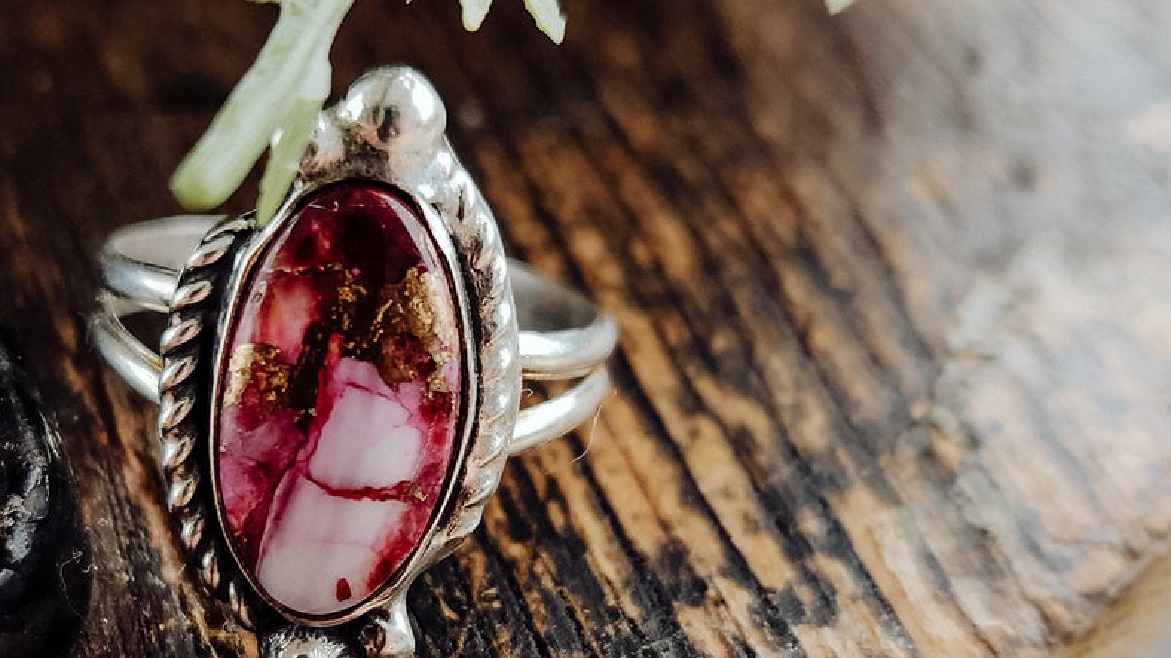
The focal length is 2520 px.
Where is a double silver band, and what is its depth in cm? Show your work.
Pixel: (538, 315)
Edge pixels: (104, 285), (607, 363)
Size in pixels = sqrt((607 - 104)**2 + (363 - 285)**2) = 509 px
Real size ~ 2.2 cm
Distance = focal length * real size / size in pixels = 2520 * 2.2 / 509 = 10.9 cm
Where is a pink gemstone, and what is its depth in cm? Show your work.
Pixel: (341, 403)
Edge pixels: (309, 618), (366, 184)
Size in pixels = sqrt((366 - 309)**2 + (618 - 184)**2) = 438 px
Real size ~ 1.8 cm
Distance = focal length * real size / size in pixels = 2520 * 1.8 / 438 = 10.4 cm
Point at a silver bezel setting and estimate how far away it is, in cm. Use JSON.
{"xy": [201, 346], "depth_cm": 10.4}
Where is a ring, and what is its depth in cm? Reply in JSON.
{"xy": [342, 378], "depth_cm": 10.3}
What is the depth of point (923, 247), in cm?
12.3
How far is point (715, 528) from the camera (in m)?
0.11
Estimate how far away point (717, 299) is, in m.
0.12
